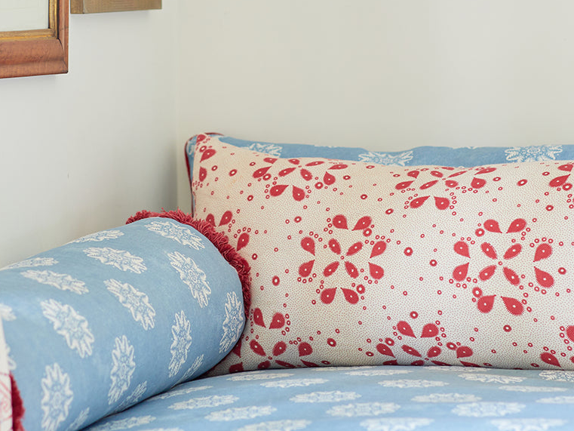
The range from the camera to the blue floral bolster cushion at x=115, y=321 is 1.9 meters.
